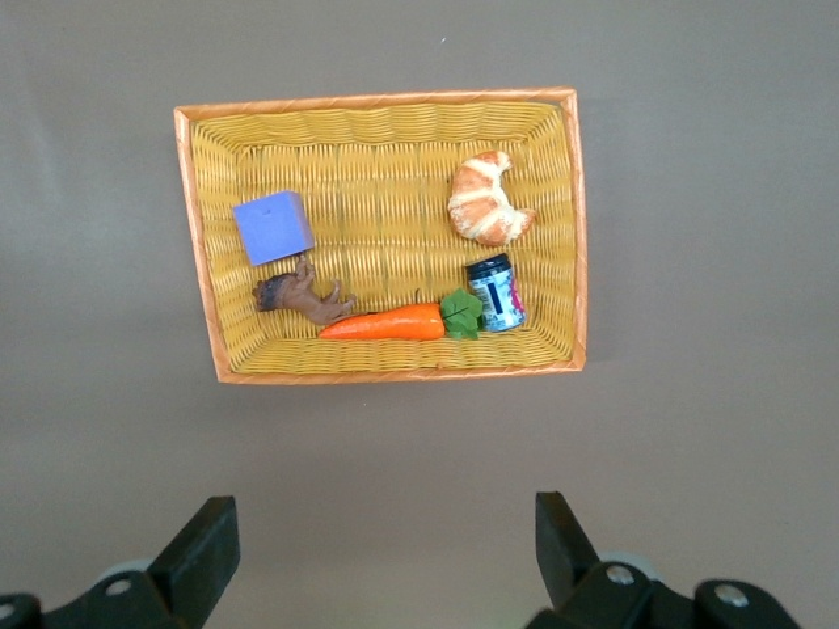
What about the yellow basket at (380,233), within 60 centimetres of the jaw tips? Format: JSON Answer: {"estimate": true}
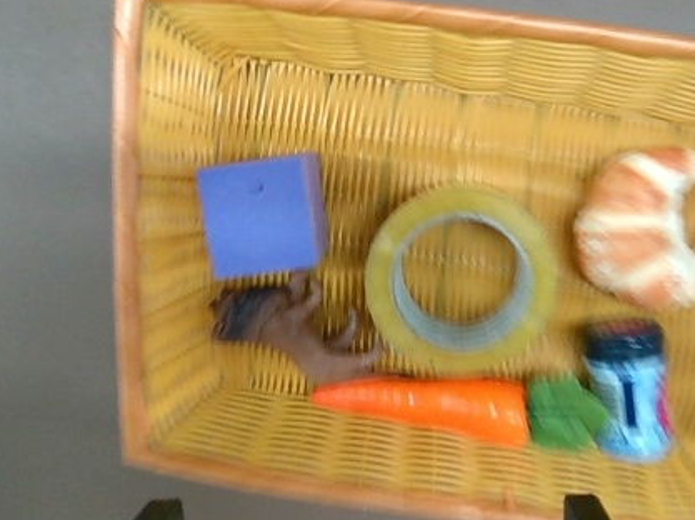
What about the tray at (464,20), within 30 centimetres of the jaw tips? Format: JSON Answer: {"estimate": true}
